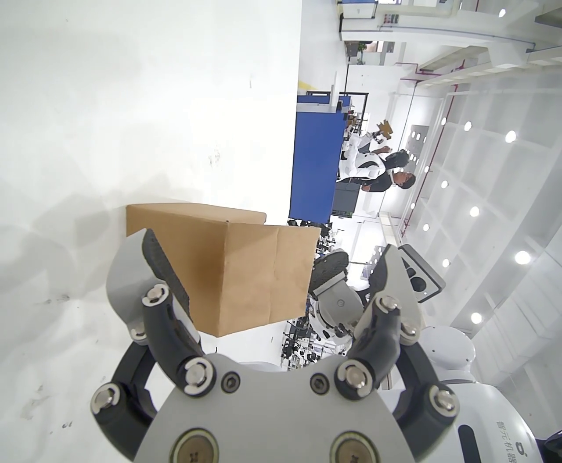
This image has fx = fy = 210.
Q: Point (491,236) or the carton at (246,272): which one is farther away from the camera?
A: point (491,236)
Q: 0.2 m — is point (220,242) closer than that to the camera? (yes/no)
A: yes
Q: Between point (490,233) and point (65,357), how far is it?
A: about 6.37 m
Q: I want the one farther from the camera, point (488,177) or point (437,92).
A: point (437,92)
